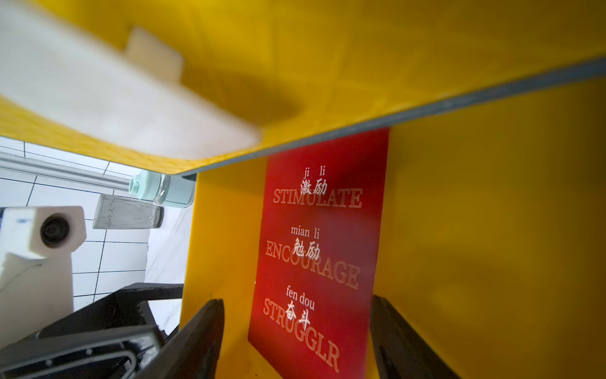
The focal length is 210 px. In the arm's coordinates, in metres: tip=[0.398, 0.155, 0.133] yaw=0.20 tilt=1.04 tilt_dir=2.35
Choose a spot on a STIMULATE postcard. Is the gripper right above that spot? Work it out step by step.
STIMULATE postcard: pixel (321, 246)
Going straight down, the gripper lands at: (335, 303)
Error right in the image ~ -0.006 m
Error up in the image ~ 0.029 m
Image right, in the arm's axes = (cos(yaw), sin(yaw)) = (cos(0.20), sin(0.20)) = (0.980, 0.199)
Image up, in the arm's axes = (-sin(yaw), cos(yaw)) = (-0.199, 0.980)
Move = error right * image right + error up * image up = -0.006 * (0.980, 0.199) + 0.029 * (-0.199, 0.980) = (-0.012, 0.027) m
Goal = tip + move = (0.398, 0.155) + (-0.012, 0.027) = (0.386, 0.182) m
Distance to move = sqrt((-0.012)**2 + 0.027**2) = 0.030 m
Lined up (within 0.02 m)? 0.030 >= 0.02, so no
